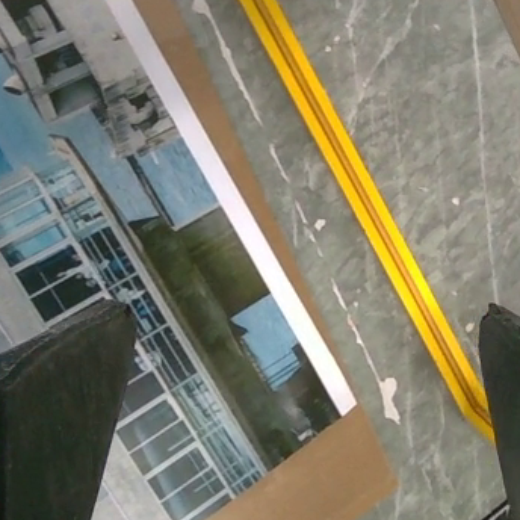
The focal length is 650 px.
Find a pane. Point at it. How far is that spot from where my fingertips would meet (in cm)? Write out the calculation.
Where the fingertips would meet: at (302, 315), depth ~ 14.9 cm
Pane: at (173, 439), depth ~ 39.7 cm
Forward = object depth - fingertip depth = 39.7 - 14.9 = 24.8 cm
Right of the fingertips ~ -8.9 cm
Down from the fingertips ~ 10.5 cm
Total distance = sqrt(forward**2 + right**2 + down**2) = sqrt(24.8**2 + (-8.9)**2 + 10.5**2) = 28.4 cm
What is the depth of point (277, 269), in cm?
42.4
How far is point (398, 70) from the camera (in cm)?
47.4
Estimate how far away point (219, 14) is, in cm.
42.3
